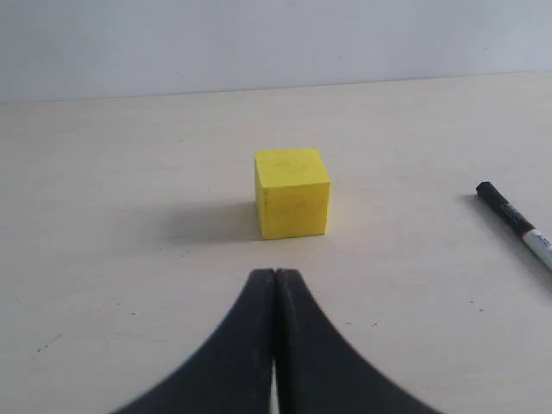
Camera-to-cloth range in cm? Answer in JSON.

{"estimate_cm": null}

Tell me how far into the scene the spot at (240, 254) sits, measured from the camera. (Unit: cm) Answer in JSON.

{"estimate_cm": 36.8}

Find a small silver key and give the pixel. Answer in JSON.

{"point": null}

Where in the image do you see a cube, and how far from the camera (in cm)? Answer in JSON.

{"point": [291, 191], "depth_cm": 35.1}

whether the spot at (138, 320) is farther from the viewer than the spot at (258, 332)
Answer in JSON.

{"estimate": true}

